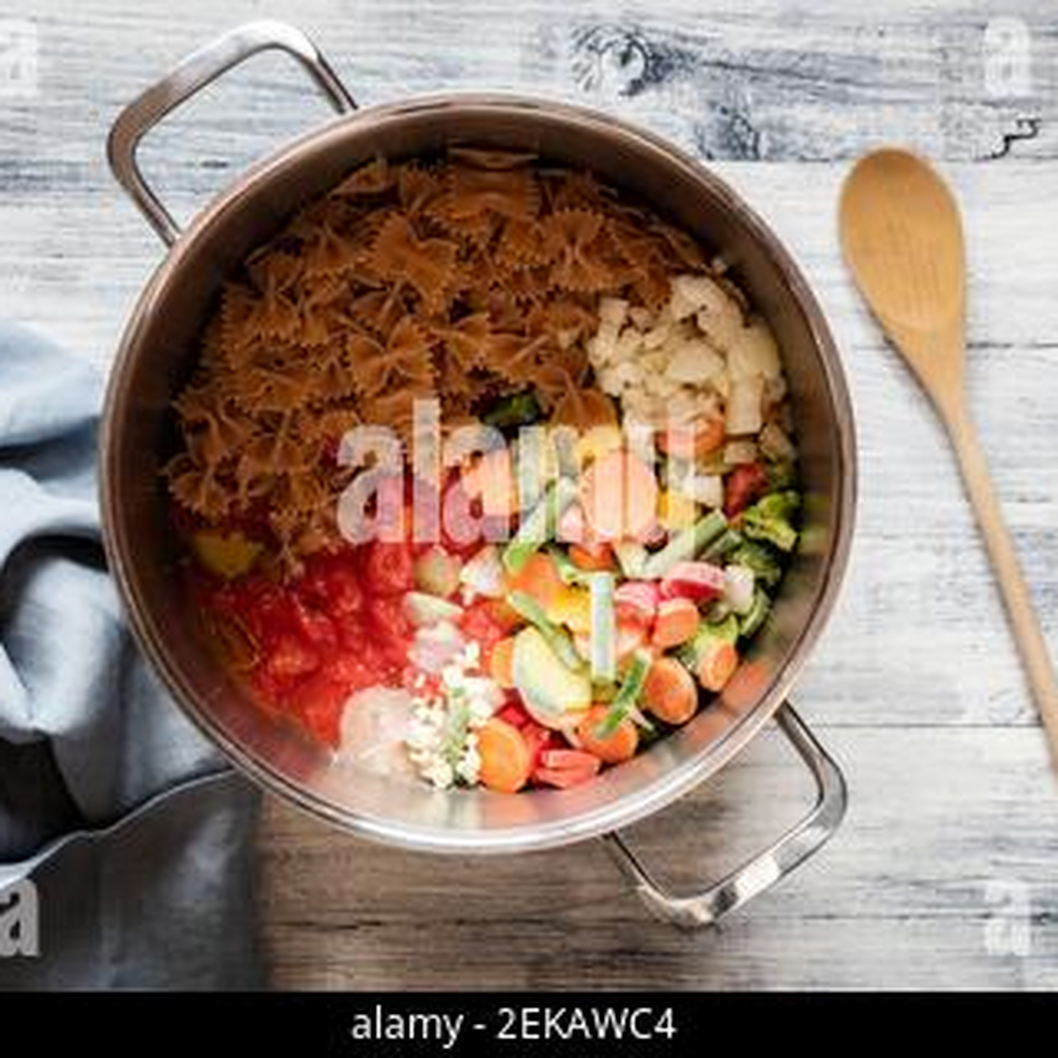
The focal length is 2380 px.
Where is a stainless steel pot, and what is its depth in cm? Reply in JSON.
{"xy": [157, 434], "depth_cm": 93.6}
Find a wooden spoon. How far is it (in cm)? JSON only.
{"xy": [934, 348], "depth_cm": 97.3}
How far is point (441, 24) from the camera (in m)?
0.978
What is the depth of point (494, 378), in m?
0.940
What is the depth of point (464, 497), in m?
0.938
